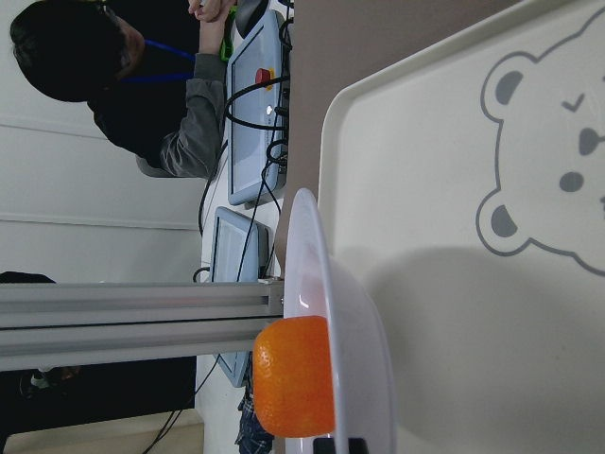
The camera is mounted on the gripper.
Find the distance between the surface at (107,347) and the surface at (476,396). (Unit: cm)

approximately 26.7 cm

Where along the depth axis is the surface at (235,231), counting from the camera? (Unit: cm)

approximately 76.7 cm

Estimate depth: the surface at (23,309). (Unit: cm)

approximately 31.1 cm

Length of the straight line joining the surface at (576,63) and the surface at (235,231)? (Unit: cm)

approximately 63.0 cm

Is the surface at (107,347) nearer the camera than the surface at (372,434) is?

nope

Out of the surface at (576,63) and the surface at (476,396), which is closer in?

the surface at (576,63)

